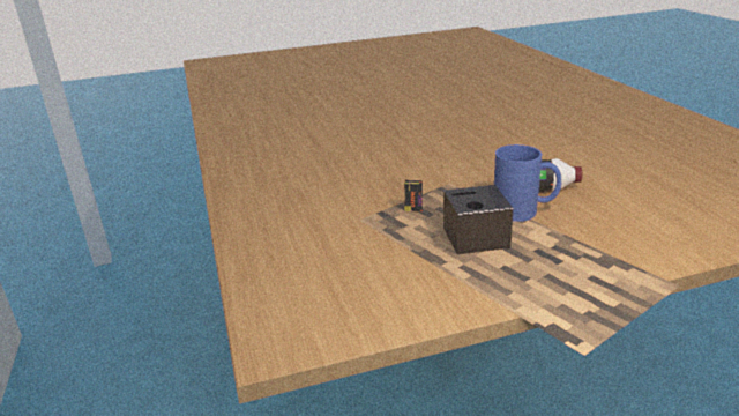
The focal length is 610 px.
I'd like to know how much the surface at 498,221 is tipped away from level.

~90°

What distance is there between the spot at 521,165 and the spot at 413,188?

~18.9 cm

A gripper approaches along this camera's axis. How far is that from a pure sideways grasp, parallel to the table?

~28°

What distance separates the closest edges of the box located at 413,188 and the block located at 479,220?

~6.8 cm

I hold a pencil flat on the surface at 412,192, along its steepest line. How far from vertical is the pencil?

~0°

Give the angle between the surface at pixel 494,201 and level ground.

~0°

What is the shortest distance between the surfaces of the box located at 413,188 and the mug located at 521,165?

~12.3 cm

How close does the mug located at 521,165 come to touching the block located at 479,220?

~2.0 cm

